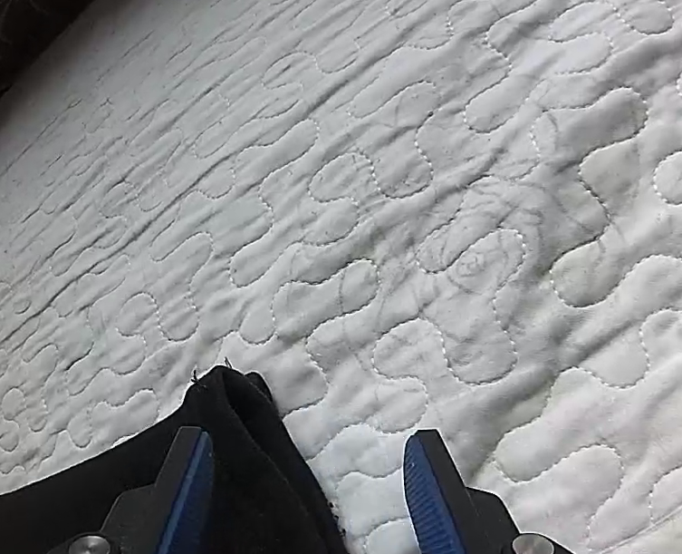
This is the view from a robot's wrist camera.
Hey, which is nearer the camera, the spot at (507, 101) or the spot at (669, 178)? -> The spot at (669, 178).
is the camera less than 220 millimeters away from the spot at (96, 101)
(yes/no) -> No.
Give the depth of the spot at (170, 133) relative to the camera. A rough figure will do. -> Roughly 240 millimeters.
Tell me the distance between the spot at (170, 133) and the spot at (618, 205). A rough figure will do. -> Roughly 189 millimeters.
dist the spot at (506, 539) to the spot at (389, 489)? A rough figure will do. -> Roughly 65 millimeters.
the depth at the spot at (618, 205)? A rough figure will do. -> Roughly 137 millimeters.
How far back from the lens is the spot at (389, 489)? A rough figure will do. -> Roughly 143 millimeters.
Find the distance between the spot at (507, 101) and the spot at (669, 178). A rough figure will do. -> Roughly 56 millimeters.
